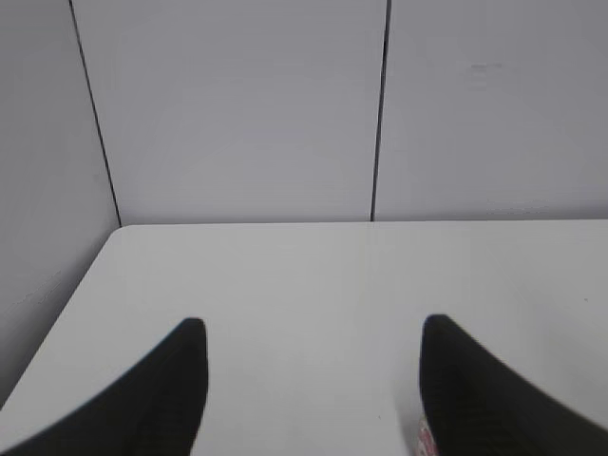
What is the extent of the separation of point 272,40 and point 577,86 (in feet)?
1.406

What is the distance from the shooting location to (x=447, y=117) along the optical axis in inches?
26.73

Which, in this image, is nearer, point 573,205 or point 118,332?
point 118,332

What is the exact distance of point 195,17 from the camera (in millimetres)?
605

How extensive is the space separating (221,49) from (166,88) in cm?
9.7

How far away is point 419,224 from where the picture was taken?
0.752m

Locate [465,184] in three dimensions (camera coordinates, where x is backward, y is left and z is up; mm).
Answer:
(-758, -256, 49)

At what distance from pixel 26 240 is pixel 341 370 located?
382 millimetres

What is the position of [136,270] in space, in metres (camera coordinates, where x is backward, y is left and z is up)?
(-0.642, 0.234, -0.076)

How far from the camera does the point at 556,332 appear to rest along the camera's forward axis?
21.12 inches

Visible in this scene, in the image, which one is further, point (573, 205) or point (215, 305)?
point (573, 205)

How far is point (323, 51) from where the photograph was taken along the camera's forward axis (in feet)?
2.068

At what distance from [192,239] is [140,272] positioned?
0.325 ft

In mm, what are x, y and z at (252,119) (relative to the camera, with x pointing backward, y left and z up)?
(-684, 80, 140)

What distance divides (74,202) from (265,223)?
275 millimetres

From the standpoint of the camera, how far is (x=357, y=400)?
0.453m

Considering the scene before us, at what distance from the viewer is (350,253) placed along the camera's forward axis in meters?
0.681

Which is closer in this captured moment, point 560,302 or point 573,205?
point 560,302

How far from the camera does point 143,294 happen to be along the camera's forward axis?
59.8 centimetres

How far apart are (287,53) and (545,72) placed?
35.6 cm

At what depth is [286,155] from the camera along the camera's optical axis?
0.714 m
